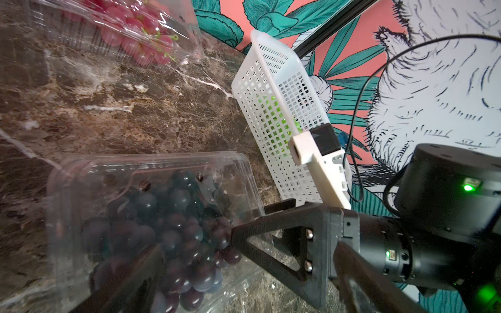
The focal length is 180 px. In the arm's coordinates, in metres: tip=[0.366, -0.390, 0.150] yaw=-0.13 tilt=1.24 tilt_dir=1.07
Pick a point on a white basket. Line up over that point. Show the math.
White basket: pixel (272, 88)
Where the gripper would land: (147, 264)
Error right in the image: about 0.087 m
Error up in the image: about 0.236 m
Image right, in the arm's axes = (cos(yaw), sin(yaw)) = (cos(-0.13), sin(-0.13)) = (0.992, -0.130)
Image up, in the arm's axes = (-sin(yaw), cos(yaw)) = (0.130, 0.992)
Move = error right * image right + error up * image up = 0.087 * (0.992, -0.130) + 0.236 * (0.130, 0.992) = (0.117, 0.223) m
Target = tip + move = (0.366, -0.390) + (0.117, 0.223) = (0.483, -0.167) m
Distance to move = sqrt(0.117^2 + 0.223^2) = 0.252 m
Lined up already (within 0.02 m)? 0.252 >= 0.02, so no
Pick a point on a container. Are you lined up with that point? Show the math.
Container: pixel (147, 33)
Where the gripper would land: (147, 264)
Error right in the image: about -0.088 m
Error up in the image: about 0.196 m
Image right, in the arm's axes = (cos(yaw), sin(yaw)) = (cos(-0.13), sin(-0.13)) = (0.992, -0.130)
Image up, in the arm's axes = (-sin(yaw), cos(yaw)) = (0.130, 0.992)
Move = error right * image right + error up * image up = -0.088 * (0.992, -0.130) + 0.196 * (0.130, 0.992) = (-0.062, 0.206) m
Target = tip + move = (0.366, -0.390) + (-0.062, 0.206) = (0.304, -0.184) m
Distance to move = sqrt((-0.062)^2 + 0.206^2) = 0.215 m
Lined up (within 0.02 m)? 0.215 >= 0.02, so no
